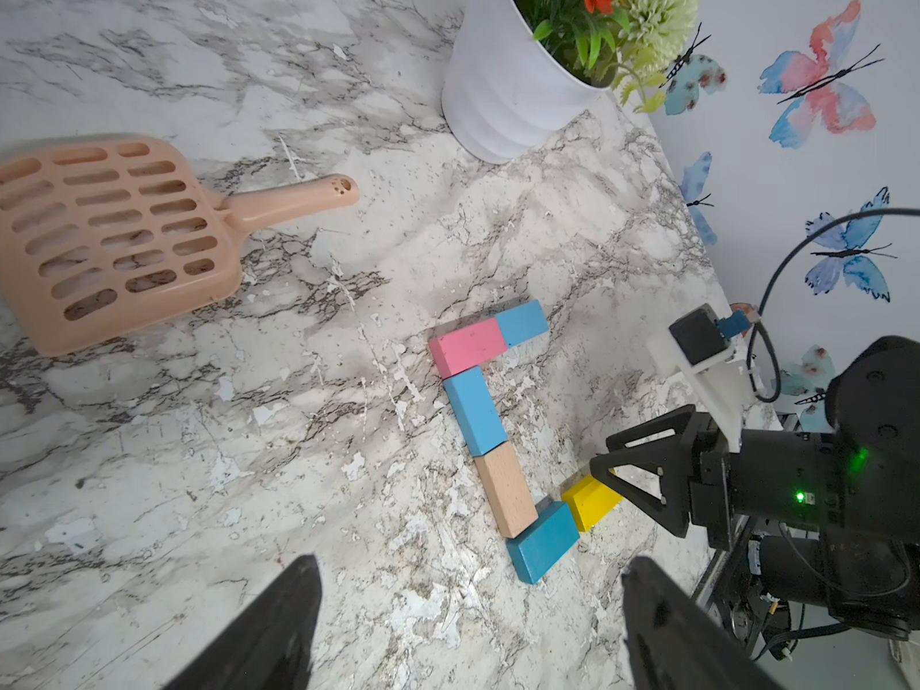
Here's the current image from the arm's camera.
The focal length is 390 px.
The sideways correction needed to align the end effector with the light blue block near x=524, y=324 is 5 centimetres to the right.
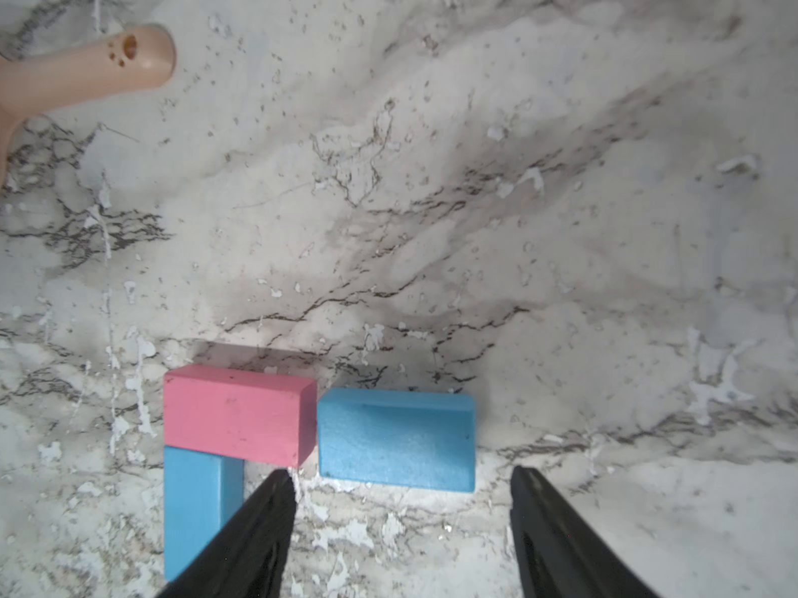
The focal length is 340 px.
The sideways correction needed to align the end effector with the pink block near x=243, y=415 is 6 centimetres to the left.
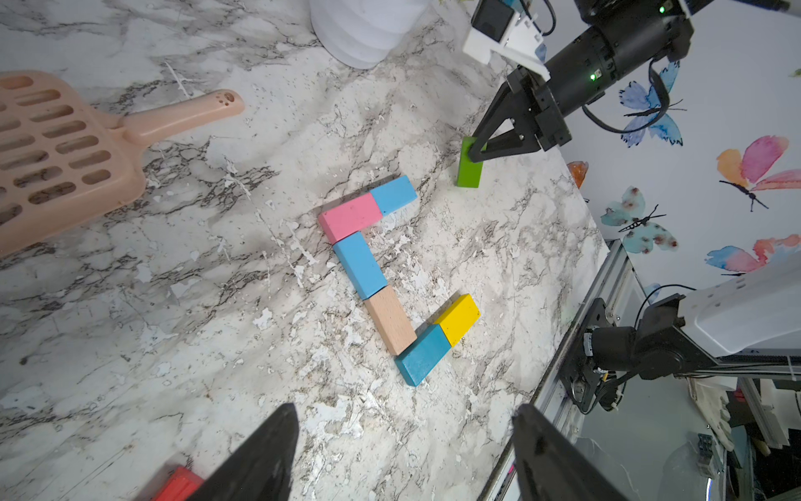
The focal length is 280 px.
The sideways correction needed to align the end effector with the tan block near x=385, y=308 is 2 centimetres to the left.
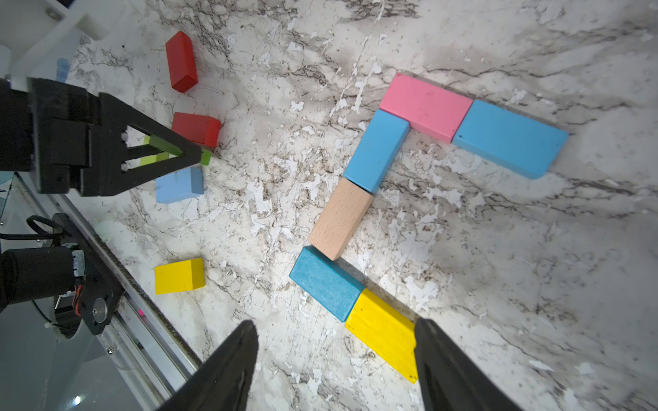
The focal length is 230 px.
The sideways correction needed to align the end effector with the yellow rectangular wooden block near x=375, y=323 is 3 centimetres to the right.
